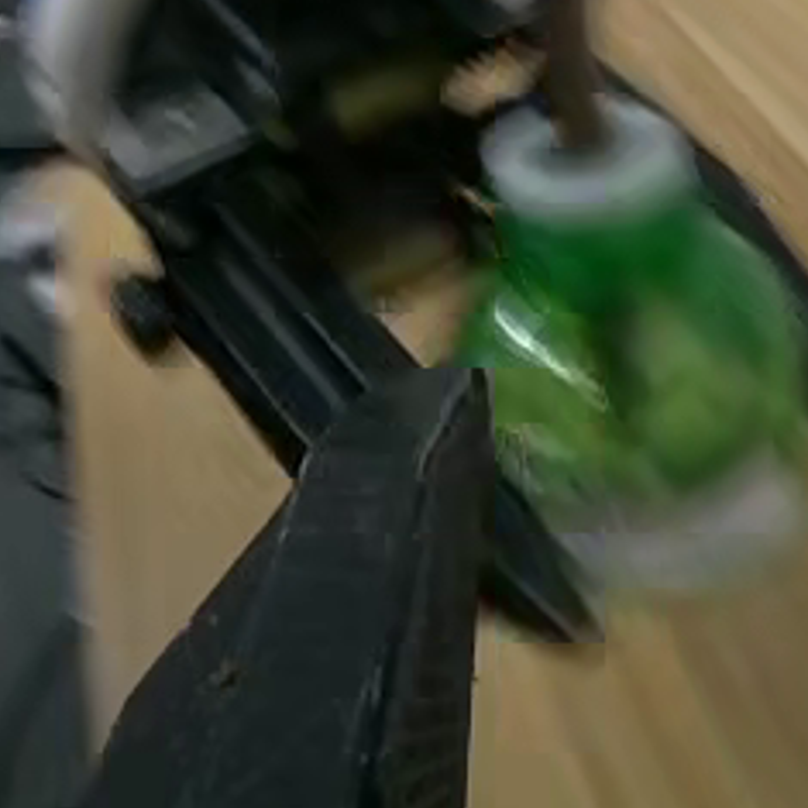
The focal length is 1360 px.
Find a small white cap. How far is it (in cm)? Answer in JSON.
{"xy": [648, 170], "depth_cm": 15.4}
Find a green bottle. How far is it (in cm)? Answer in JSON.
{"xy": [641, 342], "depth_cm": 15.7}
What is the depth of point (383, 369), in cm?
16.3
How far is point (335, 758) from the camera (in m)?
0.06
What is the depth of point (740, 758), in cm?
27.9
